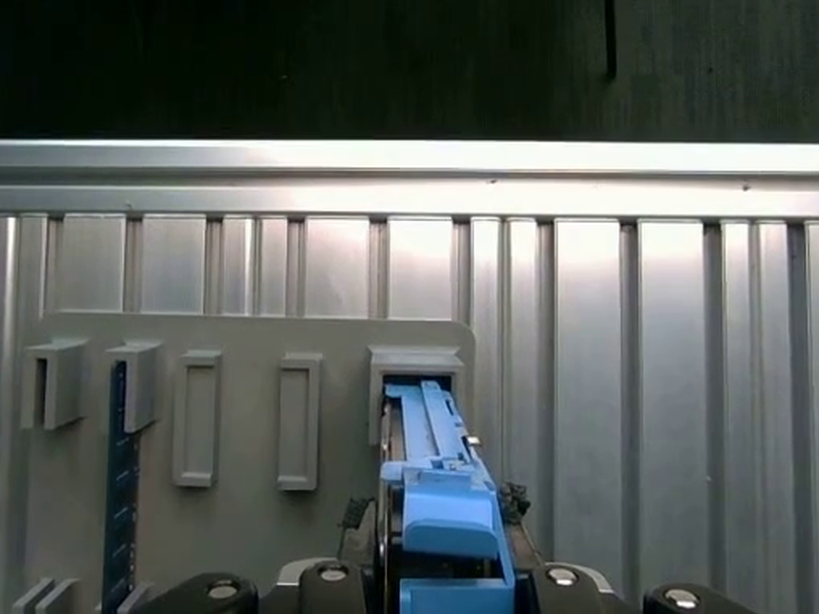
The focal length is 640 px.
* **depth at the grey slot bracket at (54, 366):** 11in.
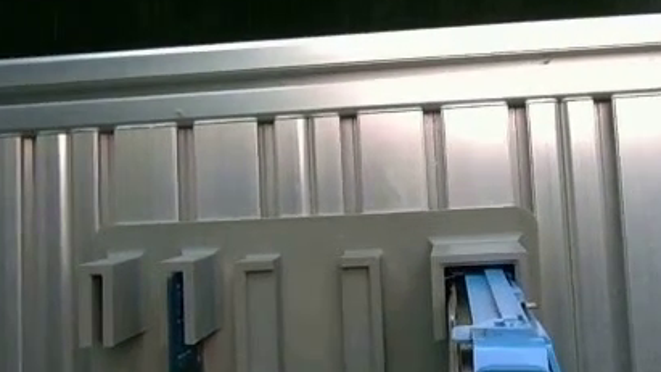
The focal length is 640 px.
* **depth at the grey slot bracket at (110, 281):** 11in.
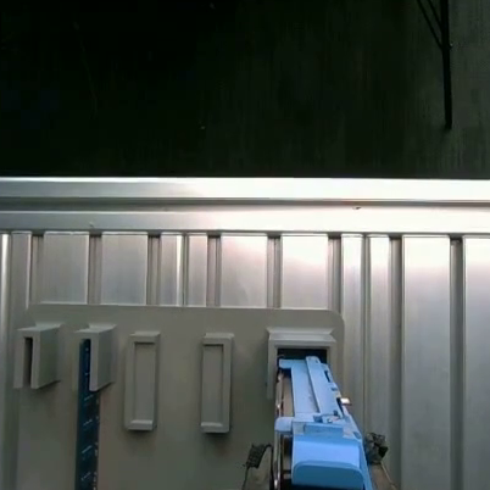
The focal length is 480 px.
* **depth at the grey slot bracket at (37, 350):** 11in.
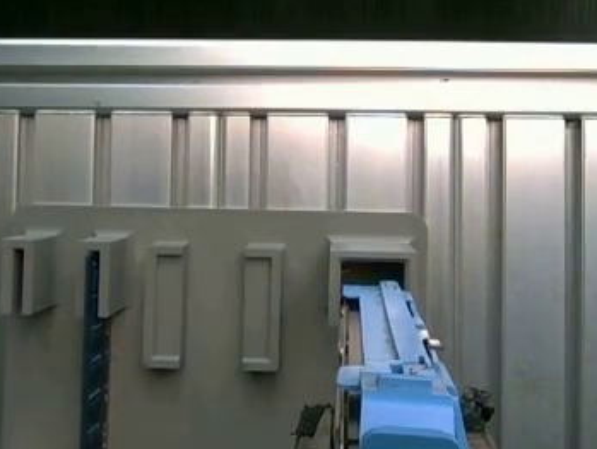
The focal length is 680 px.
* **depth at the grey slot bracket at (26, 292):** 12in.
